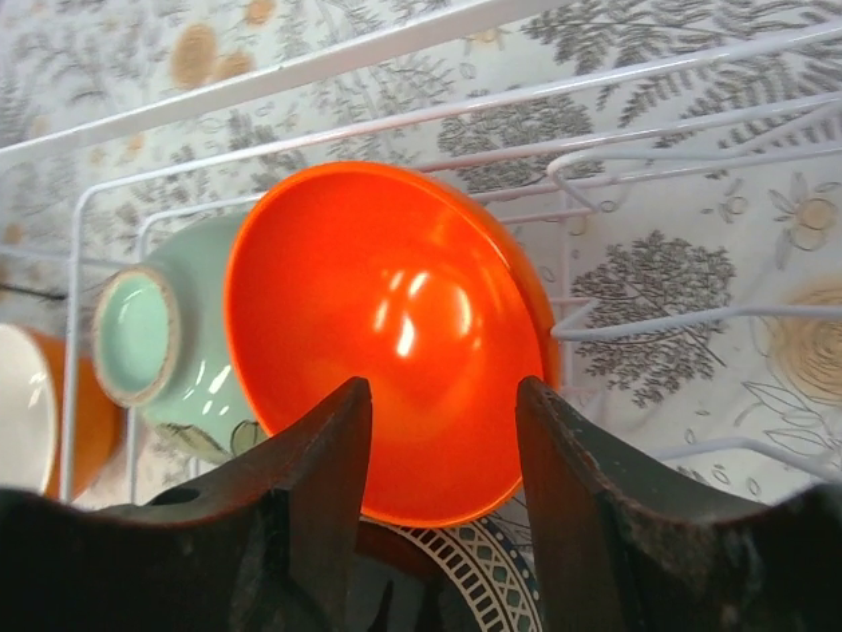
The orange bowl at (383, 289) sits 0.05 meters from the gripper's fingertips.
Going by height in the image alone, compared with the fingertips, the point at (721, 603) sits lower.
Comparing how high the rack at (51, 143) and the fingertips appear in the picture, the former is higher.
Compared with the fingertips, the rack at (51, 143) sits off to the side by 0.14 meters left.
